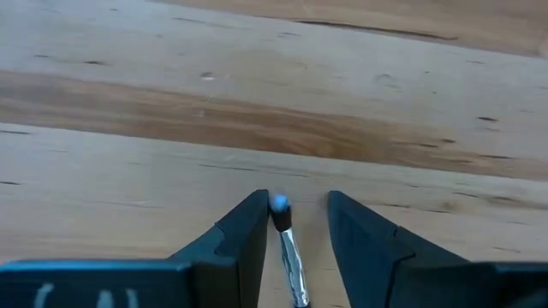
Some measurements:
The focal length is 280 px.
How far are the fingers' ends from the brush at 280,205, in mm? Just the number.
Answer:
10
